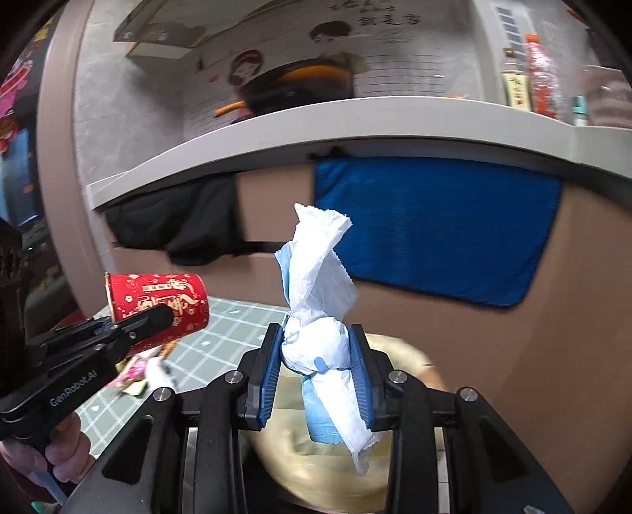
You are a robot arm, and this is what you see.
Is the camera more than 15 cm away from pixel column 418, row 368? yep
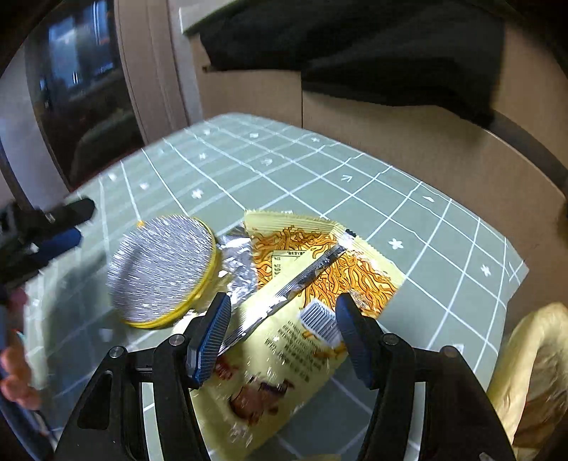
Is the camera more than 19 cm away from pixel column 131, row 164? yep
